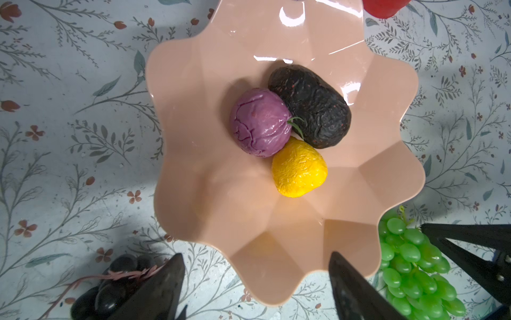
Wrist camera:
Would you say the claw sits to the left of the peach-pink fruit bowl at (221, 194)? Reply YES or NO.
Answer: NO
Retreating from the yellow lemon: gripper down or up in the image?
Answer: down
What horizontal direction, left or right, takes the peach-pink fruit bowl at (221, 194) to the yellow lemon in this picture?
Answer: right
